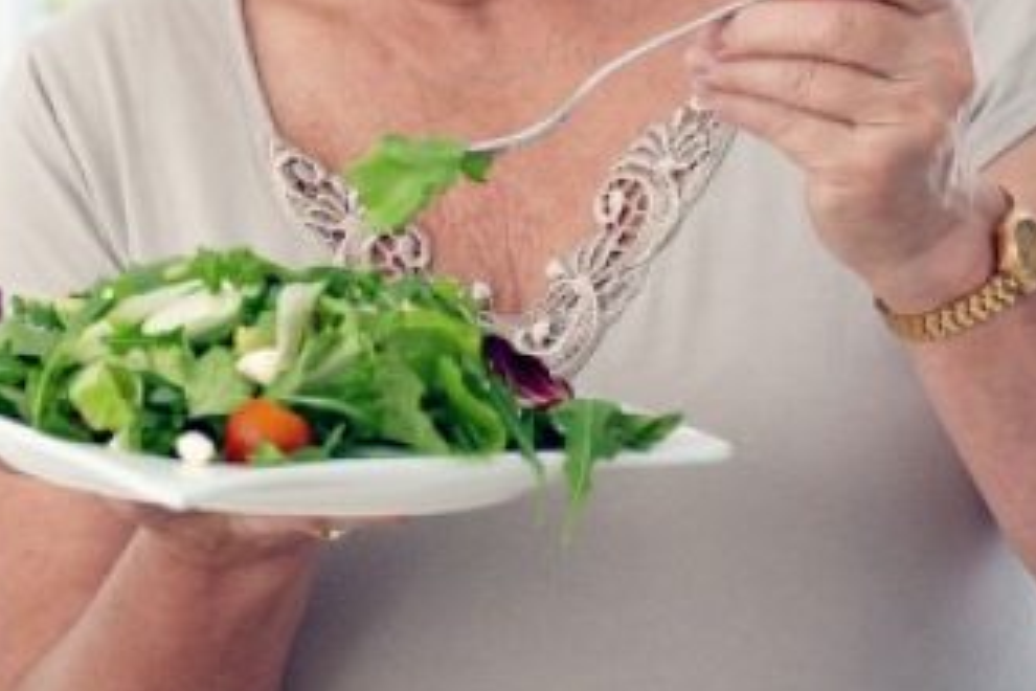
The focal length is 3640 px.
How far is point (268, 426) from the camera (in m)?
1.558
